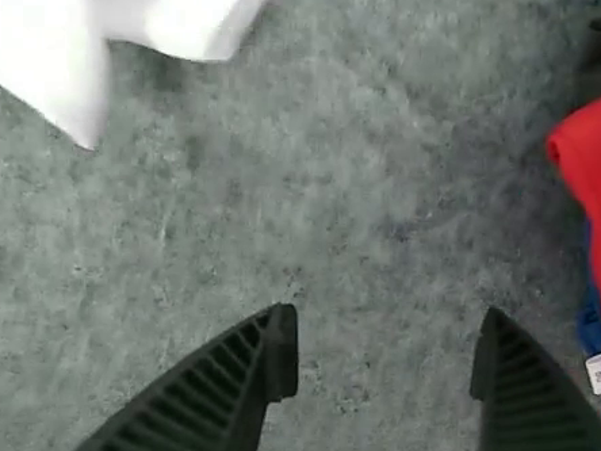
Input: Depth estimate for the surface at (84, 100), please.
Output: approximately 7.5 in
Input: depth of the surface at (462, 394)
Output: approximately 8.9 in
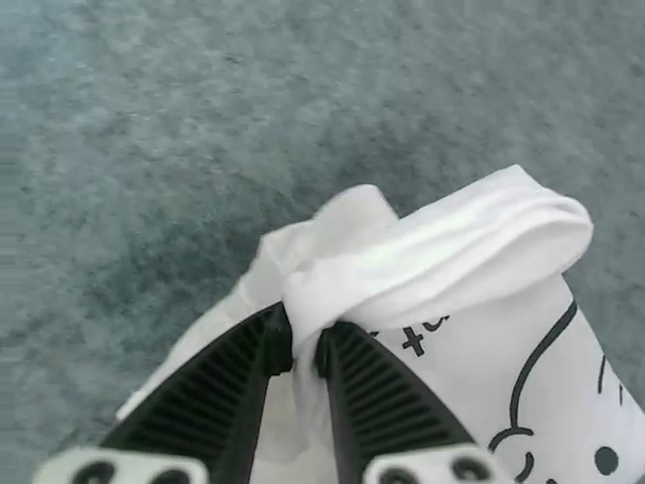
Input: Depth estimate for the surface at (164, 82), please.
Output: approximately 7.8 in
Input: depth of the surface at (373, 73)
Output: approximately 8.4 in
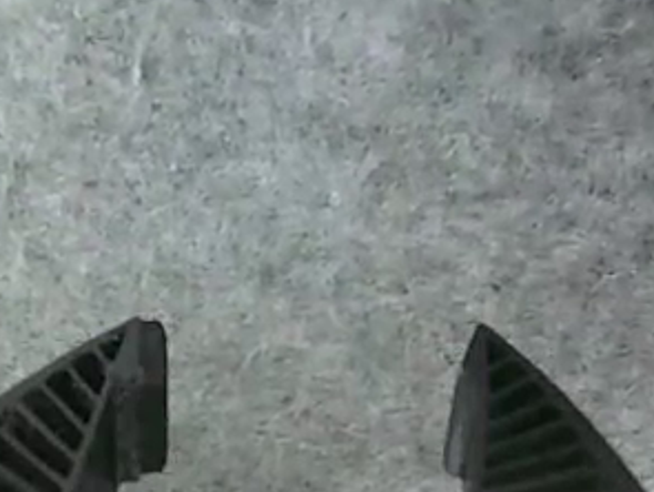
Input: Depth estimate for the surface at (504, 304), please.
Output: approximately 8.4 in
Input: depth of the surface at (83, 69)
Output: approximately 7.2 in
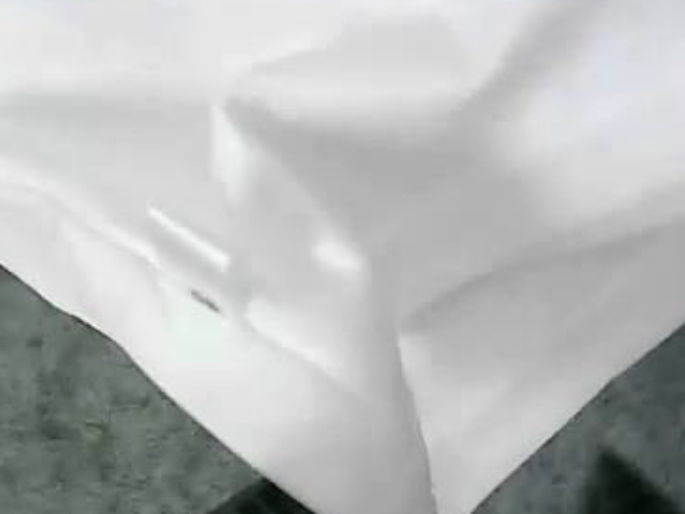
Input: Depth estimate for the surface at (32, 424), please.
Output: approximately 7.2 in
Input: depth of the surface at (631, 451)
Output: approximately 6.7 in
